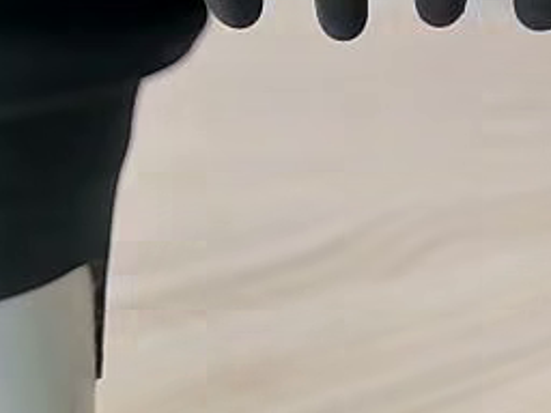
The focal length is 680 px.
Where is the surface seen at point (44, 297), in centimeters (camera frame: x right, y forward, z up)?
(-2.0, 6.1, -0.8)

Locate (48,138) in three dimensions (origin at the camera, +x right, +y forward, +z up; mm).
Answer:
(-17, 53, 5)

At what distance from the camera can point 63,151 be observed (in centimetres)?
5.5

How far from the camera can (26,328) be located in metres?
0.061

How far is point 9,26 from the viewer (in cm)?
4.7

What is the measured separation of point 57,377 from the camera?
6.6 centimetres

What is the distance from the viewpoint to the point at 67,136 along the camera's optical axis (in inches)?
2.15

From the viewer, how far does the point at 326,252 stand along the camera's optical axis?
0.392 meters

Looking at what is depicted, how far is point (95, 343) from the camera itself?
7.3 cm

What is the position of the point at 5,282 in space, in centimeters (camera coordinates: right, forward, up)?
(-2.2, 5.8, -0.6)

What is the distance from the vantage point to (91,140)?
0.188 feet

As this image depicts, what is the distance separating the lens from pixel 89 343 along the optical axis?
2.75 inches
